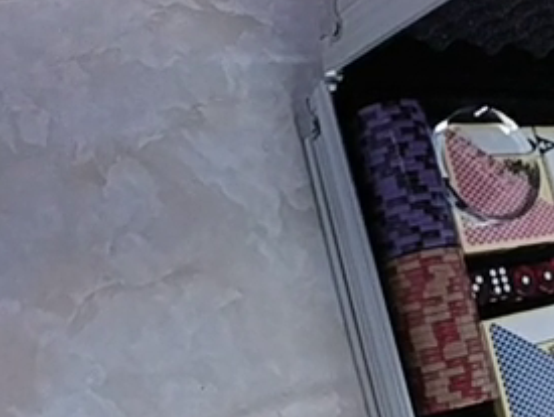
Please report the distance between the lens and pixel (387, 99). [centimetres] It's 32.4 cm away.
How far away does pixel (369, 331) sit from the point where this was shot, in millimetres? About 301 mm from the camera.
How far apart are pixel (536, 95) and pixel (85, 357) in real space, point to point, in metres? They're about 0.263 m apart.
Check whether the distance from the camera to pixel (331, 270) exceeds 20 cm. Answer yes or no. yes
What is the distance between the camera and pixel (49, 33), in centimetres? It's 31.2 cm away.
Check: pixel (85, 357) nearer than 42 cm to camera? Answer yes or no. yes
